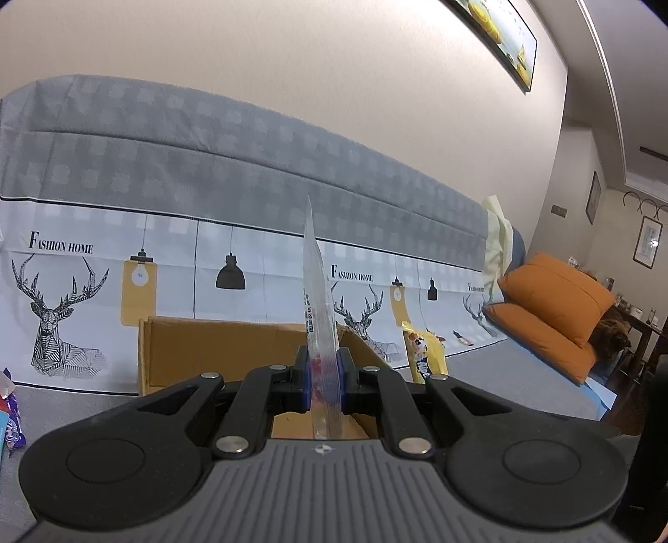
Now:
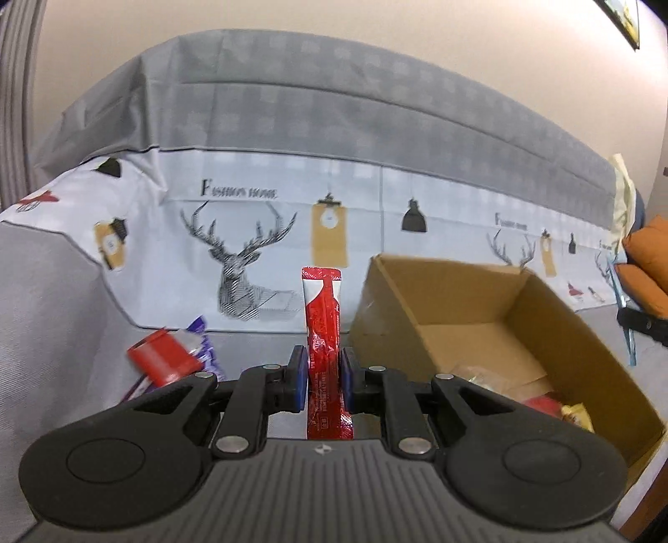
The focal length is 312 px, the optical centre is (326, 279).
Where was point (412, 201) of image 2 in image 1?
[230, 257]
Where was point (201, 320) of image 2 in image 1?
[7, 371]
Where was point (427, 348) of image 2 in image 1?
hidden
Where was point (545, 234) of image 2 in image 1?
[396, 283]
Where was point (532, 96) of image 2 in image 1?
[392, 142]
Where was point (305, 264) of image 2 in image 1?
[113, 321]
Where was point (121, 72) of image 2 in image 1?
out of view
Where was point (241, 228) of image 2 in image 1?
[59, 283]
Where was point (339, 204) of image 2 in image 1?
[151, 260]
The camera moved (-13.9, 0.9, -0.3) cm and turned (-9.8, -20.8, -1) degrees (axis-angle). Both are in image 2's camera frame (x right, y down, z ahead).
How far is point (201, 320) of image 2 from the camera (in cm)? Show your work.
In image 1: (7, 371)
Lens distortion: too large to triangulate
Depth ≈ 36.7 cm
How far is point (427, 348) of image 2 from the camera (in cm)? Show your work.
In image 1: hidden, so can't triangulate
Depth ≈ 23.4 cm
